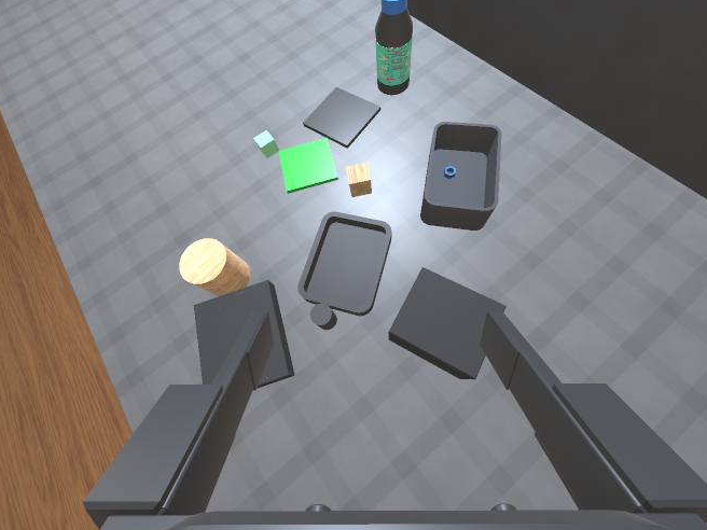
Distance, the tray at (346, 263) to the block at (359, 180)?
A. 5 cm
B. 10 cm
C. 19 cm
B. 10 cm
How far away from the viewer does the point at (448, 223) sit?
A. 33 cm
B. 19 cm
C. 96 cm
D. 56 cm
A. 33 cm
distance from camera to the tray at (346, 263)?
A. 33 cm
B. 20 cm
A. 33 cm
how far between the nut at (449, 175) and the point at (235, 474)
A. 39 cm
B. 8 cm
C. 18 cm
A. 39 cm
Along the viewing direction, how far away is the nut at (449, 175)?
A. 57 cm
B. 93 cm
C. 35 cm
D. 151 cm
C. 35 cm
